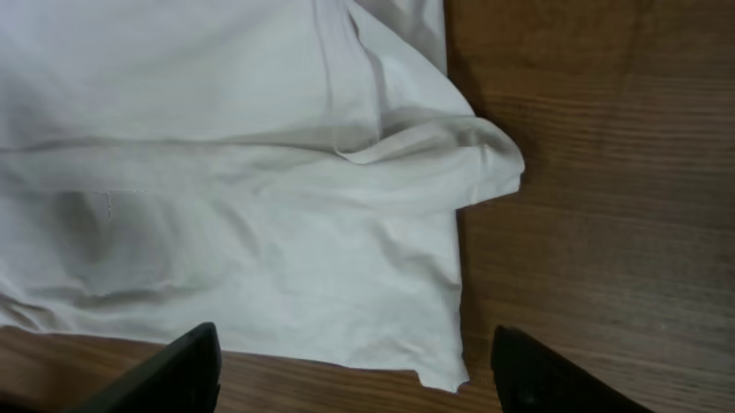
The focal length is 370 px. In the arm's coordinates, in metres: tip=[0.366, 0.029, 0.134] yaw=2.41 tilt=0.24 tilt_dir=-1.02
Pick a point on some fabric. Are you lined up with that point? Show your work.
Fabric: pixel (248, 153)
Where the gripper would land: (419, 184)
Error right in the picture ≈ -0.113 m
Error up in the picture ≈ 0.012 m
Picture right, in the arm's axes = (cos(yaw), sin(yaw)) = (cos(2.41), sin(2.41)) = (-0.744, 0.668)
Picture up, in the arm's axes = (-sin(yaw), cos(yaw)) = (-0.668, -0.744)
Move = error right × picture right + error up × picture up = -0.113 × (-0.744, 0.668) + 0.012 × (-0.668, -0.744) = (0.076, -0.084) m
Target = tip + move = (0.366, 0.029) + (0.076, -0.084) = (0.442, -0.055) m
Length of the move = √(0.076² + (-0.084)²) = 0.113 m
Lined up (within 0.02 m)? 0.113 ≥ 0.02, so no
